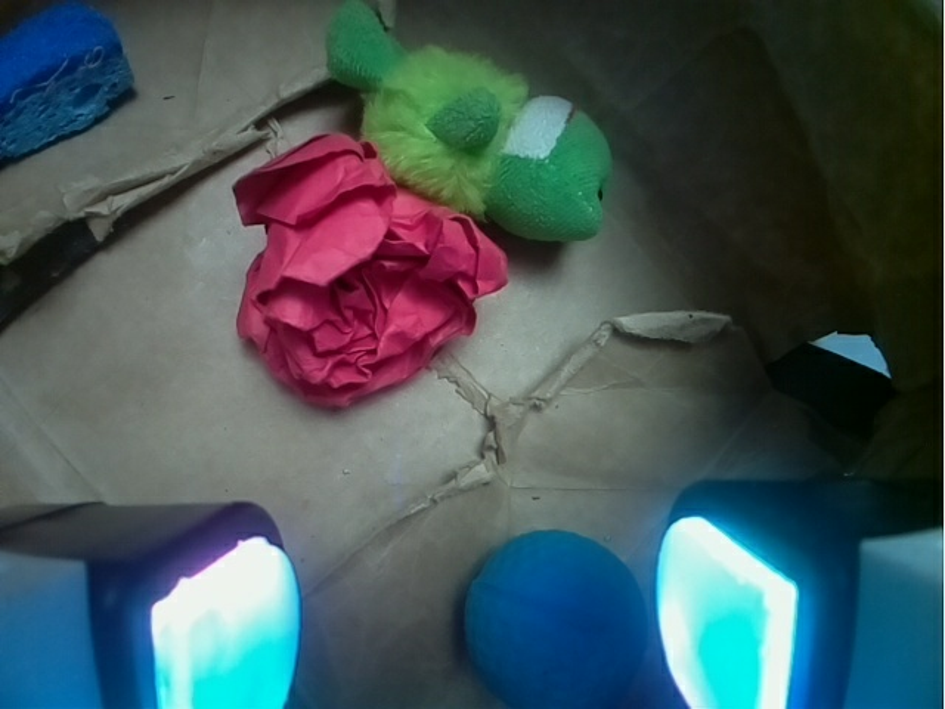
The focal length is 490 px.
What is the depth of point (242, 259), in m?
0.12
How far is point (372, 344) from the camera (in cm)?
10.7
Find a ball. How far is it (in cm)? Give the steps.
Position in the image: (555, 621)
Edges: (464, 619), (647, 619)
Size in the image = 647 − 464 = 183 px
True size ≈ 4.0 cm
Distance = focal length × true size ÷ size in the image = 490 × 4.0 ÷ 183 = 10.7 cm
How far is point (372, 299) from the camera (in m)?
0.11
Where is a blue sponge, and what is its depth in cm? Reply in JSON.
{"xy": [58, 76], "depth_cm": 10.4}
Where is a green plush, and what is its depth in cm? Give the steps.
Position in the image: (488, 141)
Edges: (328, 69), (602, 195)
Size in the image = √((602 − 328)² + (195 − 69)²) = 302 px
True size ≈ 7.1 cm
Distance = focal length × true size ÷ size in the image = 490 × 7.1 ÷ 302 = 11.5 cm
